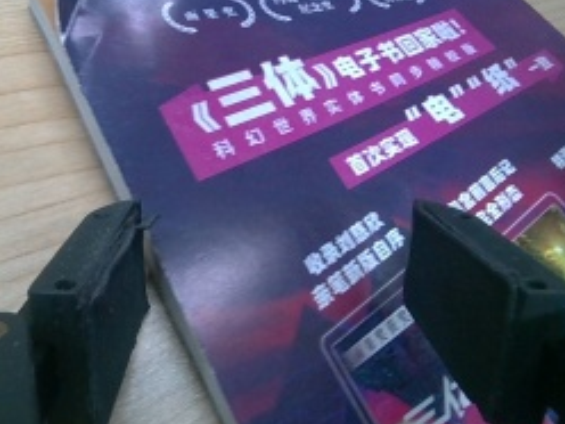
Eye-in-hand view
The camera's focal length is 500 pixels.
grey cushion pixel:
not in this picture
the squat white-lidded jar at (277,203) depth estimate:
not found
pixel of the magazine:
(336,165)
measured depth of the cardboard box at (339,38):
not visible
